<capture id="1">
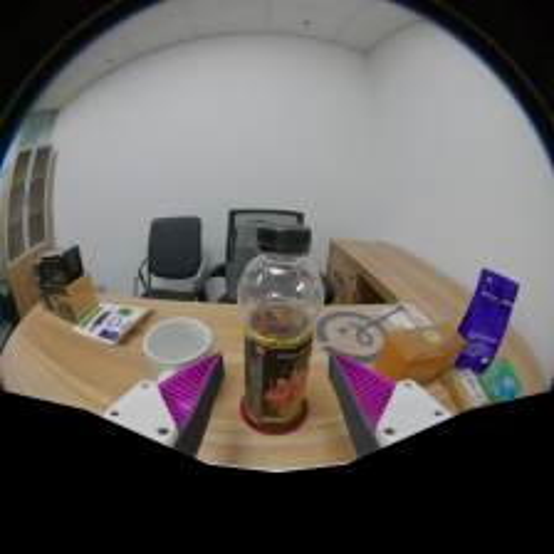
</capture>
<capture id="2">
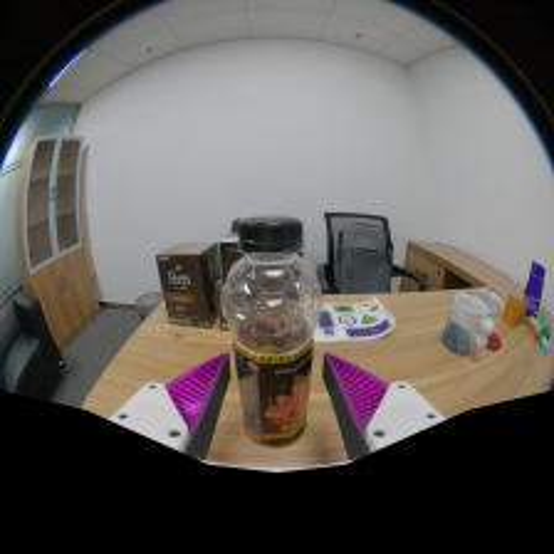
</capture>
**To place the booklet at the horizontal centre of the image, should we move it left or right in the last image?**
left

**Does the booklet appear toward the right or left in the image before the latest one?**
left

